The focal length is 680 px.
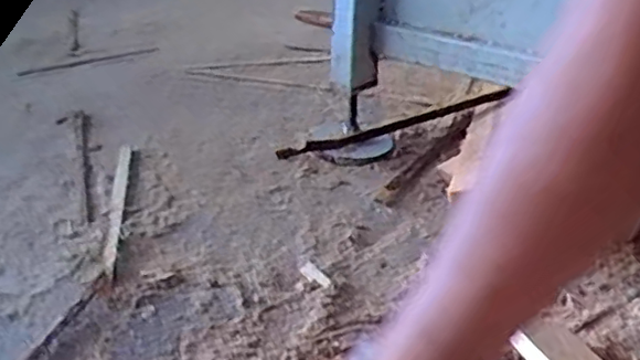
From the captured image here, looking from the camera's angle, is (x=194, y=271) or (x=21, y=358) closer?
(x=21, y=358)

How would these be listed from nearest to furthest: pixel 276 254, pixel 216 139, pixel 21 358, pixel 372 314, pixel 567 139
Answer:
pixel 567 139 → pixel 21 358 → pixel 372 314 → pixel 276 254 → pixel 216 139

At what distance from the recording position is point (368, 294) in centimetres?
66.9

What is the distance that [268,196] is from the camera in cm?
84.6

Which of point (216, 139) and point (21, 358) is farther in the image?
point (216, 139)

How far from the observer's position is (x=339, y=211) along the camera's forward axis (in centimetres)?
81.0

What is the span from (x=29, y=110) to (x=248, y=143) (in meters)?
0.40

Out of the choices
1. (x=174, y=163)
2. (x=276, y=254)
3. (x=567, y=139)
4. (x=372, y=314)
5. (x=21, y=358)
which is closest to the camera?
(x=567, y=139)

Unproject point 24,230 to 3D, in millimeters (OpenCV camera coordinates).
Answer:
(-334, 57, 770)

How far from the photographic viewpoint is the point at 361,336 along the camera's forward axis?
61.4cm

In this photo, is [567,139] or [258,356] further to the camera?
[258,356]

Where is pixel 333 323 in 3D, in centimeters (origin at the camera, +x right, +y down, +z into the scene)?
(1.3, 13.0, 61.7)

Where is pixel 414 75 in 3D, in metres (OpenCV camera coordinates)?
(0.161, -0.178, 1.162)

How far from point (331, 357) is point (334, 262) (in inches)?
5.94

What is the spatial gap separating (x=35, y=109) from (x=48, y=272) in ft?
1.68

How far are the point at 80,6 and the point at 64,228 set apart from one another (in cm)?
106.4

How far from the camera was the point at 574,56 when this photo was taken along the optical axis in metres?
0.26

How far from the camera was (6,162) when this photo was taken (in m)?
0.92

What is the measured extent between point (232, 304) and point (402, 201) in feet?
0.90

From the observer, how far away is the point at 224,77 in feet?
4.18

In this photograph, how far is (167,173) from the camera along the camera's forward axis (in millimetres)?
894

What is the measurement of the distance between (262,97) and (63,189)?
0.41 m

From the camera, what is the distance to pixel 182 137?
1.00m
